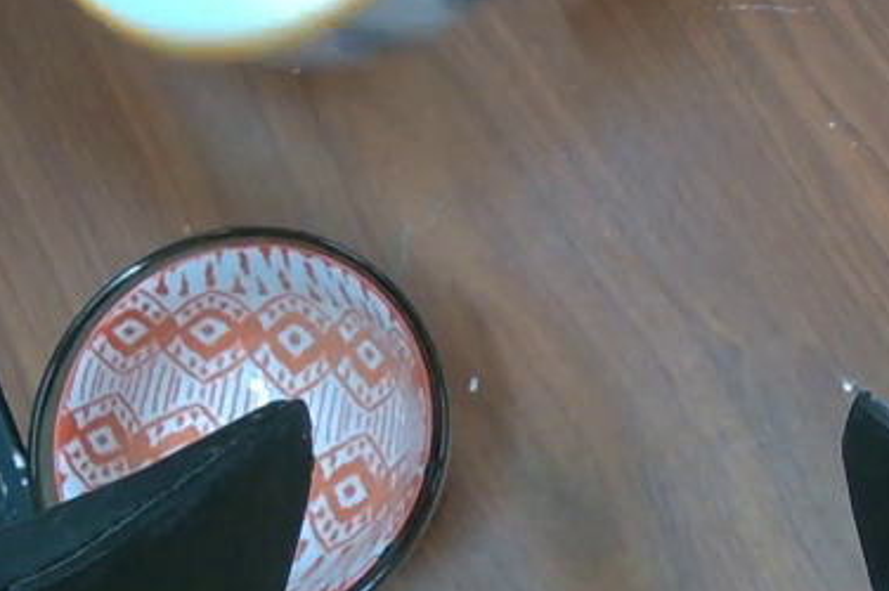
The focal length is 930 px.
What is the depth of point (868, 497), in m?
0.137
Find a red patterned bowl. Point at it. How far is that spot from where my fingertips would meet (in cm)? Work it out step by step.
Where the fingertips would meet: pixel (575, 420), depth ≈ 14.9 cm
Red patterned bowl: pixel (230, 322), depth ≈ 32.3 cm
Ahead = object depth - fingertip depth = 32.3 - 14.9 = 17.4 cm
Right of the fingertips ≈ -12.2 cm
Down from the fingertips ≈ -1.3 cm
Total distance = sqrt(ahead^2 + right^2 + down^2) = sqrt(17.4^2 + (-12.2)^2 + (-1.3)^2) = 21.3 cm
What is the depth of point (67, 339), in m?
0.291
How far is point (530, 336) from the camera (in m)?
0.356
